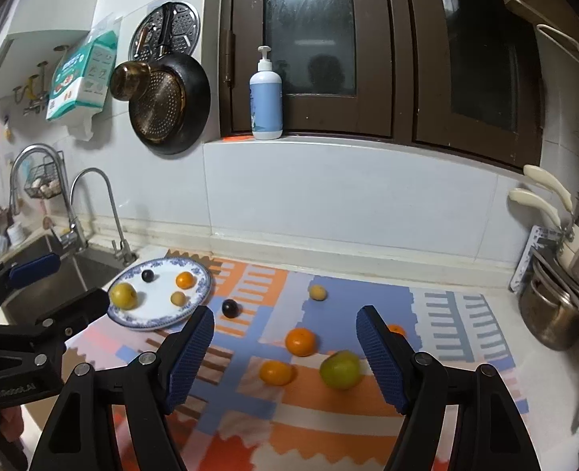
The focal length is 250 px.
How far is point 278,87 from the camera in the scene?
395mm

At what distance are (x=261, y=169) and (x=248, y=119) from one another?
0.130 metres

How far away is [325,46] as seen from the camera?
0.389 meters

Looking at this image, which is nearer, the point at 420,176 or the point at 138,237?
the point at 420,176

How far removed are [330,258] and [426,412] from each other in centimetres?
43.8

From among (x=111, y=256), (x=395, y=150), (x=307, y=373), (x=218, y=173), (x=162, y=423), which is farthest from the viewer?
(x=111, y=256)

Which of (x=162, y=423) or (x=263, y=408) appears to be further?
(x=263, y=408)

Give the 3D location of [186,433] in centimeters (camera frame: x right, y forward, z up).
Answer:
(-11.4, 19.0, -22.0)

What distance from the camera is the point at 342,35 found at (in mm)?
368

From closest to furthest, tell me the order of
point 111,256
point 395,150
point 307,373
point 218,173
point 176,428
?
point 176,428 < point 307,373 < point 395,150 < point 218,173 < point 111,256

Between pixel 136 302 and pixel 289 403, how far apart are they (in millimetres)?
313

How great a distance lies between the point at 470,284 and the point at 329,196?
367 mm

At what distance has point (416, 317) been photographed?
363 millimetres

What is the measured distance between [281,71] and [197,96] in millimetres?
181

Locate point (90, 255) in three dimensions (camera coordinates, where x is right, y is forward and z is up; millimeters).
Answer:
(-599, 560, -55)

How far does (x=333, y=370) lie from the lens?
0.804ft

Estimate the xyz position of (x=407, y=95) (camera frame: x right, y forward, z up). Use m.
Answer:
(0.230, 0.383, 0.273)

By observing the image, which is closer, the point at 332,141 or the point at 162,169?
the point at 332,141

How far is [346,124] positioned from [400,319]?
374mm

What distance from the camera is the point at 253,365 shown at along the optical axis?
29.0 centimetres

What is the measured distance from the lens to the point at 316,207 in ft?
1.517

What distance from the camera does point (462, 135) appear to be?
38.0 centimetres

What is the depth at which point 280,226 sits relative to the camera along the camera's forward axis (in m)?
0.498
